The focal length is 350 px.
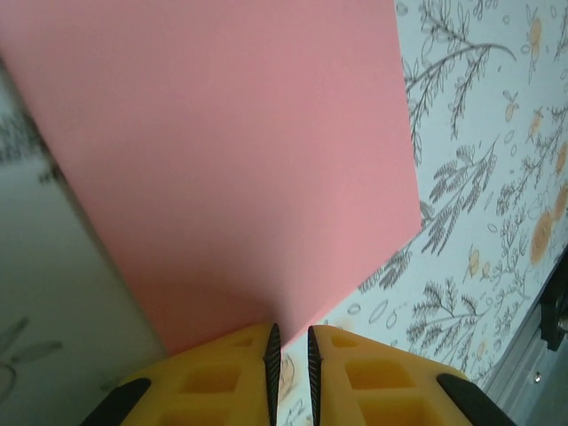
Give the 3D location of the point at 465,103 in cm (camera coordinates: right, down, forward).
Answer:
(7.2, -4.5, 13.9)

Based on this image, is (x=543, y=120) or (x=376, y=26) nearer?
(x=376, y=26)

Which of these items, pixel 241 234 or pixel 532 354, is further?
pixel 532 354

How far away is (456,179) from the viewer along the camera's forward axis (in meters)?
0.146

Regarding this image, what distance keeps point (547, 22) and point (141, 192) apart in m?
0.217

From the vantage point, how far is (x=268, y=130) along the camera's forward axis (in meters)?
0.082

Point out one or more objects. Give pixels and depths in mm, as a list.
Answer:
- sheet [231,160]: 77 mm

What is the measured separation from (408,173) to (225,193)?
0.073 metres

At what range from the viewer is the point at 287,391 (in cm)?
10.3

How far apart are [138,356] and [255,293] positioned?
0.098 feet

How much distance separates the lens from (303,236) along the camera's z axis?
0.314ft

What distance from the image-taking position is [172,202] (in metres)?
0.070

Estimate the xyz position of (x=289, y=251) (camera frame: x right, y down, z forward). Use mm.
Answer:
(1, 10, 94)

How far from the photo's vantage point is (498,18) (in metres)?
0.143

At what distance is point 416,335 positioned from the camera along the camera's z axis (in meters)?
0.149

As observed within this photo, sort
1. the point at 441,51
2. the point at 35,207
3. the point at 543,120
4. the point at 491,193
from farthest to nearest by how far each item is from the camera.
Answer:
the point at 543,120, the point at 491,193, the point at 441,51, the point at 35,207

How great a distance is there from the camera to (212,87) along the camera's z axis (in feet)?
0.233

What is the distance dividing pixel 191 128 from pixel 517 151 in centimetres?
18.4
